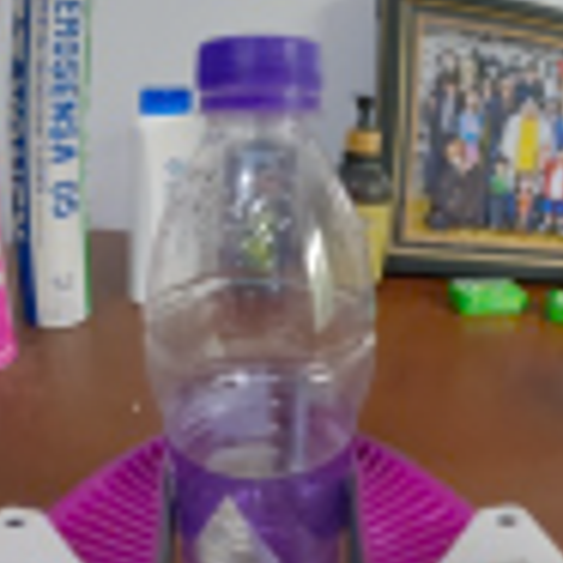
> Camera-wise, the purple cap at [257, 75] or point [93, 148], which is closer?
the purple cap at [257, 75]
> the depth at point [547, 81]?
roughly 55.8 centimetres
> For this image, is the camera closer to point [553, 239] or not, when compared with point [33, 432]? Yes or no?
no
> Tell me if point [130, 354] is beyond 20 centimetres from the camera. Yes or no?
yes
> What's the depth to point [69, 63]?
roughly 35.5 centimetres
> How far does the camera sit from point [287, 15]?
roughly 58.9 centimetres
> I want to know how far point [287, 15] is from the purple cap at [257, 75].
roughly 56.9 centimetres
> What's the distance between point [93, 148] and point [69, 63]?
roughly 30.0 centimetres
